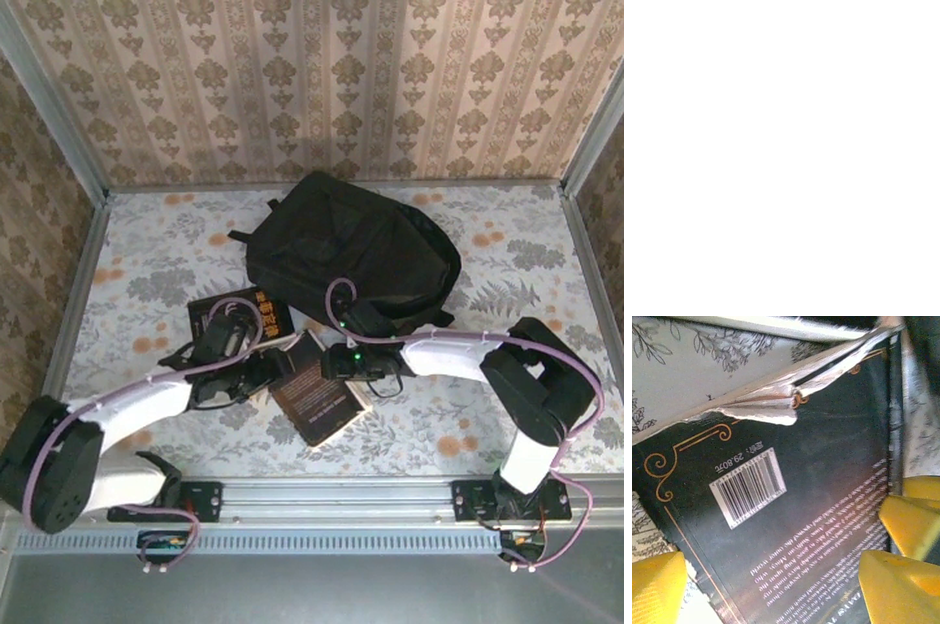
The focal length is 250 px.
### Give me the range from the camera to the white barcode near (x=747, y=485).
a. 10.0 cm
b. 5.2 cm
a.

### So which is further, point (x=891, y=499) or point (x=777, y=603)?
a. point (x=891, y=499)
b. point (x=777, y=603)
a.

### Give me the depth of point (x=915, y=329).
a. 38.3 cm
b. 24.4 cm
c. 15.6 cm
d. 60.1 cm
c.

